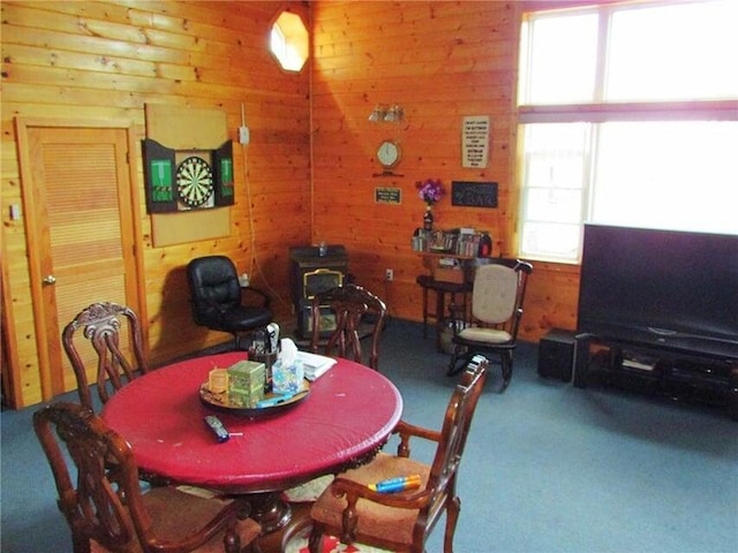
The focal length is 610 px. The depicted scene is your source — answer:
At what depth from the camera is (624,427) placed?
396 centimetres

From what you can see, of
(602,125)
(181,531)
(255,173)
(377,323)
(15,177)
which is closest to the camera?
(181,531)

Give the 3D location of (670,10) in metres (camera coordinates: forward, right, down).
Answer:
(4.50, 2.22, -1.95)

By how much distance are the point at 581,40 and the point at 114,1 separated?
358 cm

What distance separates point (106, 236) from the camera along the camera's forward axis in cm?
464

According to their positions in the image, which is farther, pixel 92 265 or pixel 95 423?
pixel 92 265

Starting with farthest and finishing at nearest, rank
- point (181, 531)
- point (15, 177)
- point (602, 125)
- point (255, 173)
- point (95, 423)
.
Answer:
point (255, 173) → point (602, 125) → point (15, 177) → point (181, 531) → point (95, 423)

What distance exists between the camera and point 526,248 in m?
5.41

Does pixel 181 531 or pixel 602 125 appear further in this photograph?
pixel 602 125

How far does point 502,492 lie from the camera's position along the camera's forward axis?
3.23m

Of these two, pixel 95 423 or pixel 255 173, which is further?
pixel 255 173

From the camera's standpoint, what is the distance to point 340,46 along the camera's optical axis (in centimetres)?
609

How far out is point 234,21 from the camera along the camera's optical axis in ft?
17.7

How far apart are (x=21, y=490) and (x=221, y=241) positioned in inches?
110

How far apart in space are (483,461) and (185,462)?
79.4 inches

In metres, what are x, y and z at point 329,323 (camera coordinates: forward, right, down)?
(5.62, -0.37, 0.43)

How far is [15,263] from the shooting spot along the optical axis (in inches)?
161

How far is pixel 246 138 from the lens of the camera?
5.64m

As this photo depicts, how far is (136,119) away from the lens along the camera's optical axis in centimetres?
475

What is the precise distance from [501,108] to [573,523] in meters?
3.49

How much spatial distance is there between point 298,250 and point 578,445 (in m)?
3.11

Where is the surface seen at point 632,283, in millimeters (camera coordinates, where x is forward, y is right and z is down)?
(4441, 1914, 54)

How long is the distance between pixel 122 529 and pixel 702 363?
12.8 ft
